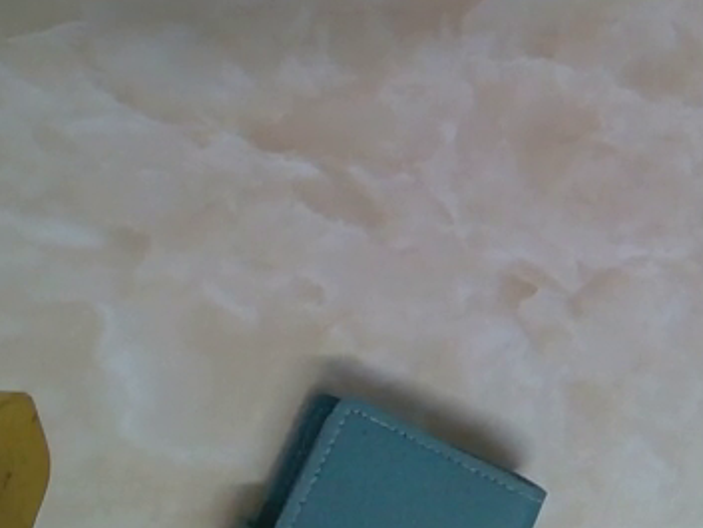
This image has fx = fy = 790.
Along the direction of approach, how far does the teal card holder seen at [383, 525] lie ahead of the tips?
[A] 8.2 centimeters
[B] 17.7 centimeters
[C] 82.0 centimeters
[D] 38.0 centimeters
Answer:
[A]
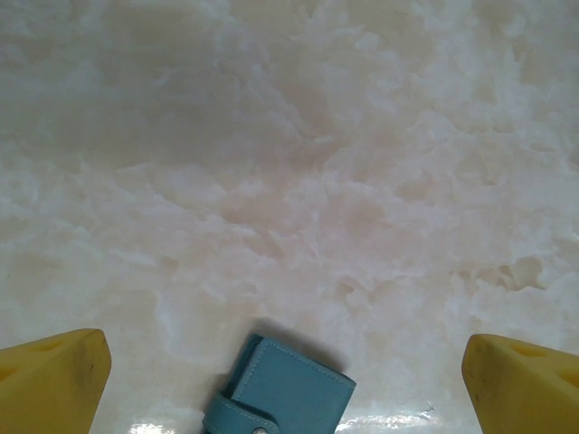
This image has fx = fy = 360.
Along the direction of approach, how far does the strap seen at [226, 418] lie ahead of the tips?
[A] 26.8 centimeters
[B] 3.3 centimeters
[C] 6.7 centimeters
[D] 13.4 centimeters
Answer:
[C]
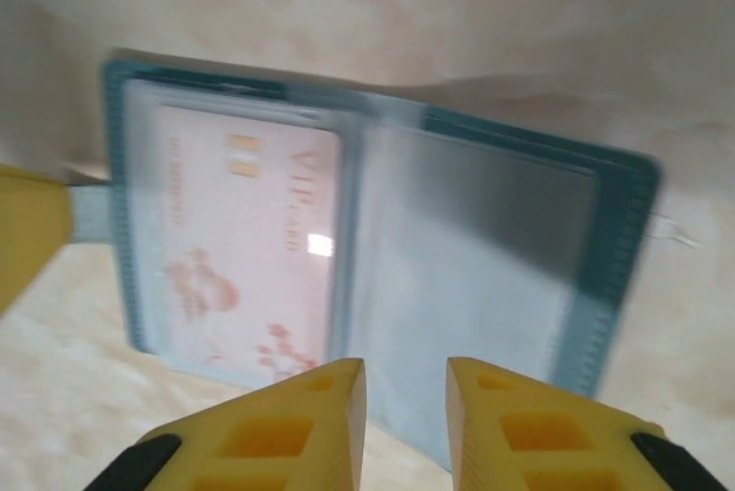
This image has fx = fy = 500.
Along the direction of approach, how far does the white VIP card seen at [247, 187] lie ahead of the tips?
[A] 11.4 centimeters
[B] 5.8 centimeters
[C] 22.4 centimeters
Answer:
[B]
